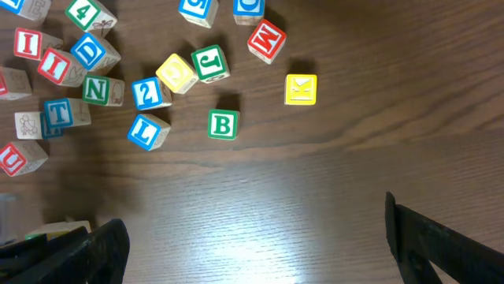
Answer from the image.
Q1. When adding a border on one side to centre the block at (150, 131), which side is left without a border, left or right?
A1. right

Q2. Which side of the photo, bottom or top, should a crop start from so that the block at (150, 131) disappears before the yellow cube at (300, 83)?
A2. bottom

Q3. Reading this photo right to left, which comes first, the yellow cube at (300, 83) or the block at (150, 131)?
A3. the yellow cube

